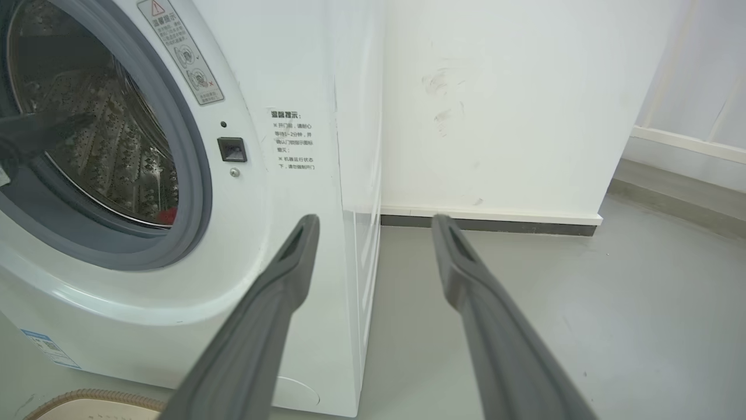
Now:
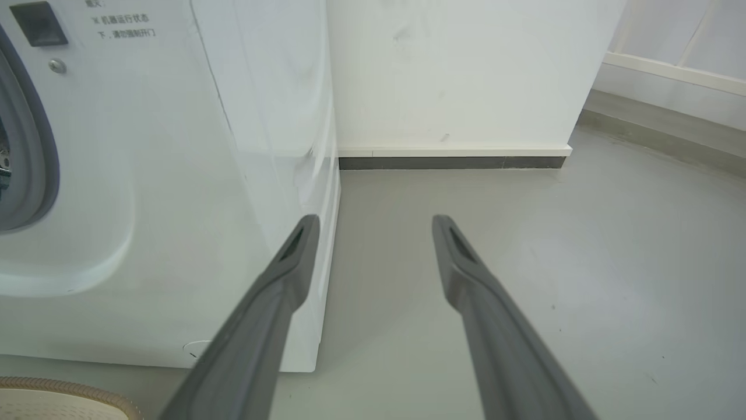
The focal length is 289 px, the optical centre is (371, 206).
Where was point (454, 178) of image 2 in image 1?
[487, 240]
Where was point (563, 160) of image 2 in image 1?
[594, 228]
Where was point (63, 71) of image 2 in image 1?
[237, 175]
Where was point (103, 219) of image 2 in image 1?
[225, 268]
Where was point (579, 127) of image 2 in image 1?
[610, 195]
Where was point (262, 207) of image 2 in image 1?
[349, 270]
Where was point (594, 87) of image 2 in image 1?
[625, 158]
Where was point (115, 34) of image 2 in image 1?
[290, 165]
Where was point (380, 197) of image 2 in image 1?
[416, 254]
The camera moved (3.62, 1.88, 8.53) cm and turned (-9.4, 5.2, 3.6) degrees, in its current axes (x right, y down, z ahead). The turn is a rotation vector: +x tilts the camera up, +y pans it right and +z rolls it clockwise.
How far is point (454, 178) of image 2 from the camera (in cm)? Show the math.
Match in image 1: (487, 240)
Lens distortion: small
Without the rotation = (487, 240) rotated by (9.4, -5.2, -3.6) degrees = (457, 186)
Shift in y = 186 - 178 = 8 px, too small to triangulate
Depth ≈ 86.2 cm
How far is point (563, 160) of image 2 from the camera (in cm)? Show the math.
Match in image 1: (594, 228)
Lens distortion: small
Without the rotation = (594, 228) rotated by (9.4, -5.2, -3.6) degrees = (555, 168)
Shift in x = 555 - 563 = -8 px, too small to triangulate
Depth ≈ 87.4 cm
